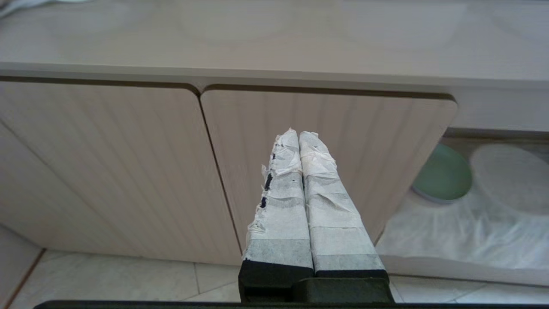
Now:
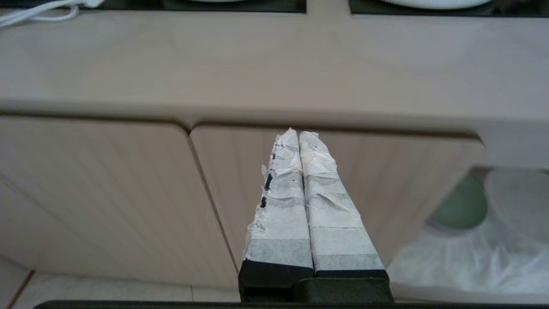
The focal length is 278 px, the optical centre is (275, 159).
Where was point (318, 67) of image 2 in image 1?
[314, 40]
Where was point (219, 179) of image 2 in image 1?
[225, 143]
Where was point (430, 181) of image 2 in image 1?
[413, 142]
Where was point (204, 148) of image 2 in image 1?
[213, 112]
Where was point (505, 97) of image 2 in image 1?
[476, 63]
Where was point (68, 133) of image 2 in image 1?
[92, 98]
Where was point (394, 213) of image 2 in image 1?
[383, 176]
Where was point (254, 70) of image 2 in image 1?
[257, 42]
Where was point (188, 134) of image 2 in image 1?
[198, 97]
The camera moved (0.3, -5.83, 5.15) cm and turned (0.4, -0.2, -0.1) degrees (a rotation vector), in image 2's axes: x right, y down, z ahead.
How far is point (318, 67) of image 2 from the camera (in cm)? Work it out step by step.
In image 1: (314, 40)
Lens distortion: small
With the camera's turn undone = (314, 40) rotated by (-0.4, 0.2, 0.1) degrees = (315, 42)
Shift in y = 42 - 67 = -25 px
Pixels from centre = 42 - 159 = -117 px
Depth = (focal length * move down - pixels from centre * move ahead) / shift = (278 * (-5.83) - (-117) * 5.15) / (-25) = (-1620.74 - (-602.55)) / (-25) = -1018.19 / (-25) = 40.7 cm
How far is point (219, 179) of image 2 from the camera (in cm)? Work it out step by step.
In image 1: (225, 143)
Lens distortion: small
With the camera's turn undone = (225, 143) rotated by (-0.4, 0.2, 0.1) degrees = (226, 145)
Shift in y = 145 - 179 = -34 px
Pixels from centre = 145 - 159 = -14 px
Depth = (focal length * move down - pixels from centre * move ahead) / shift = (278 * (-5.83) - (-14) * 5.15) / (-34) = (-1620.74 - (-72.1)) / (-34) = -1548.64 / (-34) = 45.5 cm
